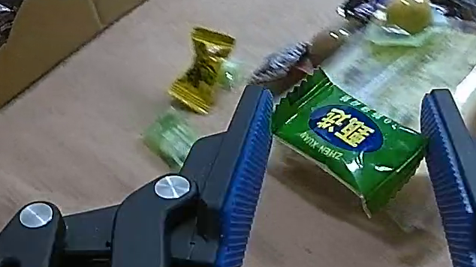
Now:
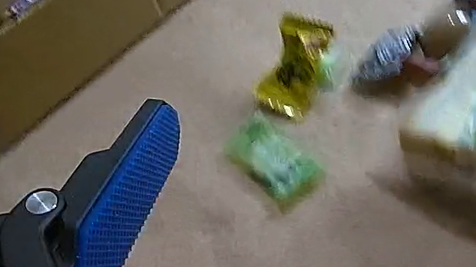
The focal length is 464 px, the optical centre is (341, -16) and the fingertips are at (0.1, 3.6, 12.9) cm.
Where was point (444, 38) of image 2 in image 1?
[325, 49]
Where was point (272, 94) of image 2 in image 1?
[183, 93]
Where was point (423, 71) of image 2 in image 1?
[306, 75]
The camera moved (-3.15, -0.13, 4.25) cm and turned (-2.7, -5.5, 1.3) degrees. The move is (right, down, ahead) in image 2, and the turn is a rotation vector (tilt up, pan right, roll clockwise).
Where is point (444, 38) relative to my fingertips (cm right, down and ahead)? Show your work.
Match in image 1: (325, 49)
Lens distortion: small
Corrected for the turn = (325, 49) rotated by (2.7, 5.5, -1.3) degrees = (371, 27)
Shift in x = 371 - 444 = -73 px
Pixels from centre = 371 - 341 = 30 px
Depth = (focal length · move right - pixels from centre · move ahead) / shift = (464 · (-3.15) - 30 · 4.25) / (-73) = (-1461.6 - 127.5) / (-73) = -1589.1 / (-73) = 21.8 cm
Right of the camera = (x - centre x) · depth / focal length = (444 - 341) · 21.8 / 464 = 4.8 cm
Down from the camera = (y - centre y) · depth / focal length = (38 - (-16)) · 21.8 / 464 = 2.5 cm
From the fingertips = (right, down, depth) - fingertips = (4.8, 2.5, 21.8) - (0.1, 3.6, 12.9) = (4.7, -1.1, 8.9) cm
Between the fingers? no
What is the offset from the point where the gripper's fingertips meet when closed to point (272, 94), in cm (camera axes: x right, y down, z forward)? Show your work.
Match in image 1: (183, 93)
Lens distortion: too large to triangulate
Depth ≈ 21.3 cm
Right of the camera ≈ -3.3 cm
Down from the camera ≈ 5.2 cm
From the fingertips = (right, down, depth) - fingertips = (-3.3, 5.2, 21.3) - (0.1, 3.6, 12.9) = (-3.4, 1.6, 8.4) cm
Between the fingers? no
